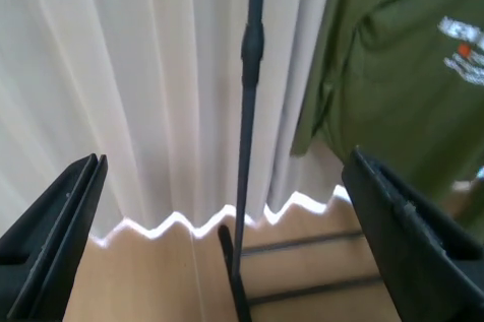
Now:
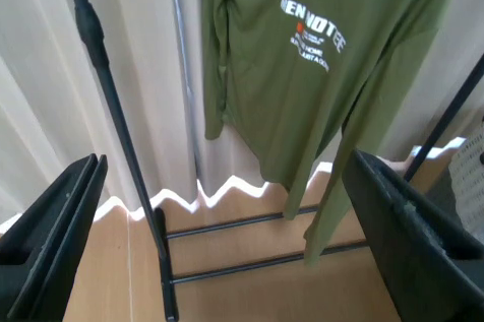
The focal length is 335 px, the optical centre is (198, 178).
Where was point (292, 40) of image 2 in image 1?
[447, 61]
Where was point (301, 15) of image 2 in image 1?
[471, 37]
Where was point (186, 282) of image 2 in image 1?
[261, 303]
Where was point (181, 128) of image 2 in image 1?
[268, 146]
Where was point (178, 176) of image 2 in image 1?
[249, 192]
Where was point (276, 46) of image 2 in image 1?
[419, 67]
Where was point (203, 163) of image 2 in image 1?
[281, 179]
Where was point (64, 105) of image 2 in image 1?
[154, 121]
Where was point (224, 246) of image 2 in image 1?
[294, 265]
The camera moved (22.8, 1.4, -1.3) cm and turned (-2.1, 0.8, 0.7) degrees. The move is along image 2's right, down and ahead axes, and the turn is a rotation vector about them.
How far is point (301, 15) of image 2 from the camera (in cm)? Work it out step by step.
Same point in image 1: (471, 37)
Lens distortion: small
Corrected for the turn = (471, 37) rotated by (2.1, -0.8, -0.7) degrees = (466, 21)
Parallax in x = 466 - 301 = 165 px
Pixels from centre = 466 - 198 = 268 px
Depth = (focal length * move right - pixels from centre * move ahead) / parallax = (335 * 22.8 - 268 * (-1.3)) / 165 = (7638 - (-348.4)) / 165 = 7986.4 / 165 = 48.4 cm
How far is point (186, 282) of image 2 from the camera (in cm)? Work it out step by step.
Same point in image 1: (261, 303)
Lens distortion: small
Corrected for the turn = (261, 303) rotated by (2.1, -0.8, -0.7) degrees = (257, 288)
Parallax in x = 257 - 186 = 71 px
Pixels from centre = 257 - 198 = 59 px
Depth = (focal length * move right - pixels from centre * move ahead) / parallax = (335 * 22.8 - 59 * (-1.3)) / 71 = (7638 - (-76.7)) / 71 = 7714.7 / 71 = 108.7 cm
